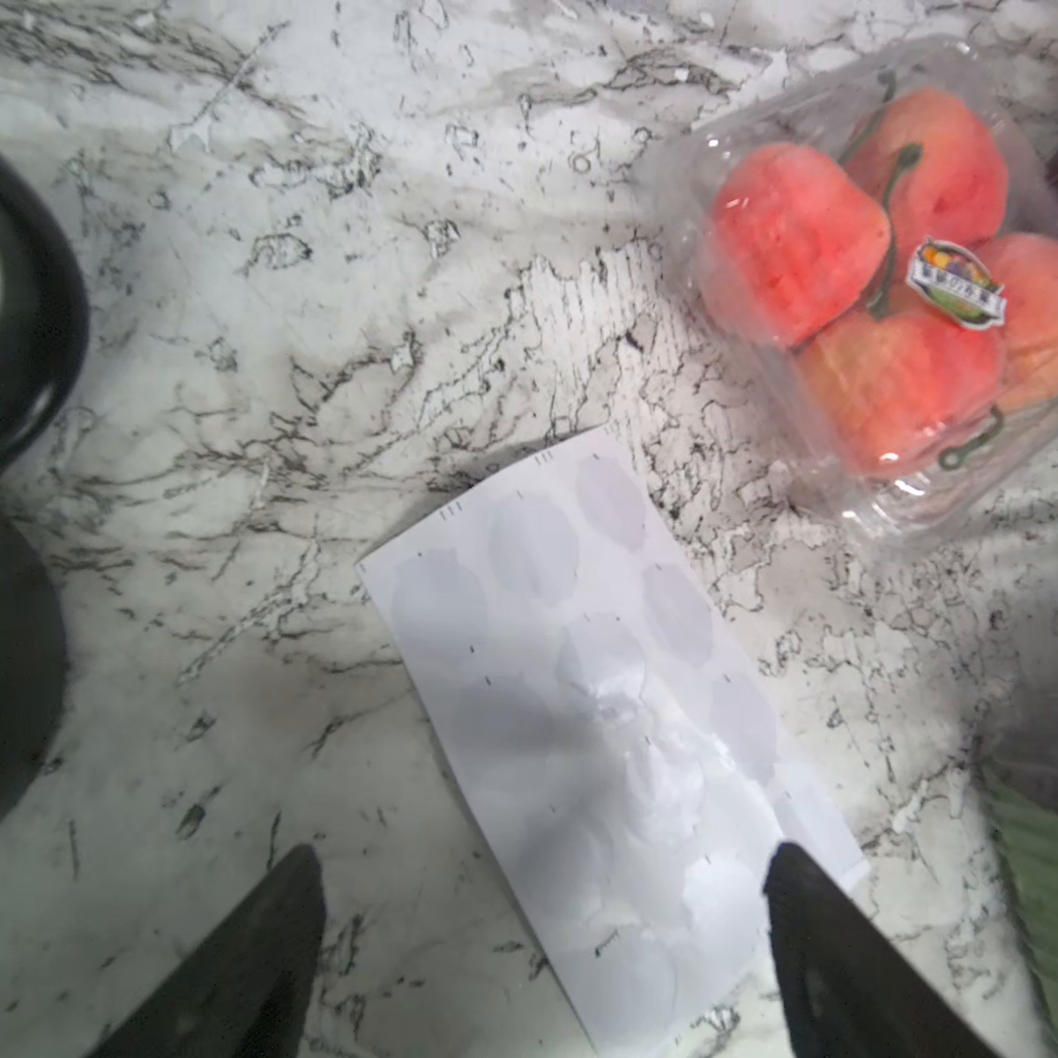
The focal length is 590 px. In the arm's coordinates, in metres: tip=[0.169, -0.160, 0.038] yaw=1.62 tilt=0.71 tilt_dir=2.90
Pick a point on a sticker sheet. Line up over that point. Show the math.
Sticker sheet: at (583, 696)
Going straight down, the gripper lands at: (501, 829)
Offset right in the picture: about 0.019 m
Offset up in the picture: about 0.024 m
Picture right, in the arm's axes = (cos(yaw), sin(yaw)) = (cos(1.62), sin(1.62)) = (-0.049, 0.999)
Picture up, in the arm's axes = (-sin(yaw), cos(yaw)) = (-0.999, -0.049)
Move = offset right * picture right + offset up * picture up = 0.019 * (-0.049, 0.999) + 0.024 * (-0.999, -0.049) = (-0.025, 0.018) m
Goal = tip + move = (0.169, -0.160) + (-0.025, 0.018) = (0.144, -0.142) m
Length of the move = sqrt((-0.025)^2 + 0.018^2) = 0.031 m
Lined up before the move (within 0.02 m)? 0.031 >= 0.02, so no
